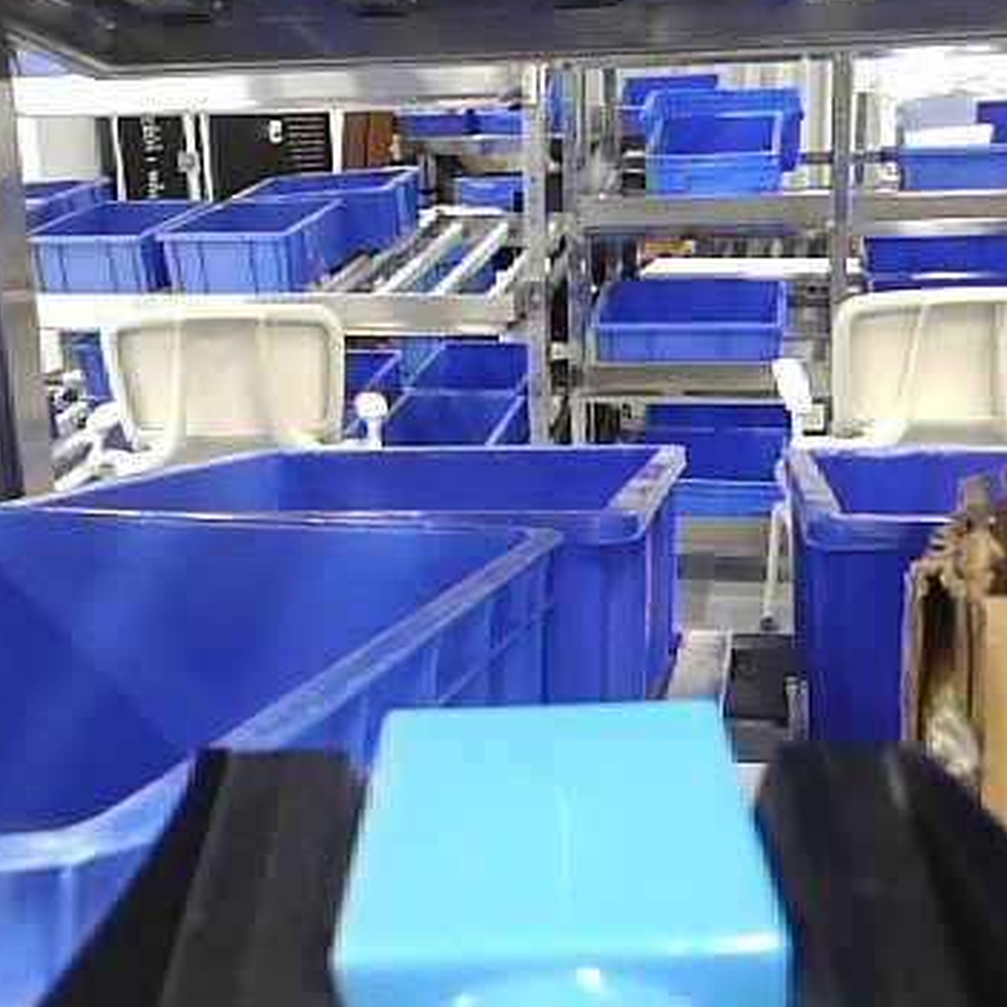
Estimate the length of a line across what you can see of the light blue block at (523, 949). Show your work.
Real span ≈ 2.8 cm
Endpoints: (334, 949), (784, 949)
Span in the image = 784 - 334 = 450 px
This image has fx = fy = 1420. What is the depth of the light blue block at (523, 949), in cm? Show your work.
Distance = focal length · real span / span in the image = 1420 · 2.8 / 450 = 8.8 cm
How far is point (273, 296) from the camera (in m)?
2.56
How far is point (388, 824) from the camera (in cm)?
9.9
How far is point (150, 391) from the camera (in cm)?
211.0
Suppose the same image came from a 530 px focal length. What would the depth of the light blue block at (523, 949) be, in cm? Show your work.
Distance = focal length · real span / span in the image = 530 · 2.8 / 450 = 3.3 cm
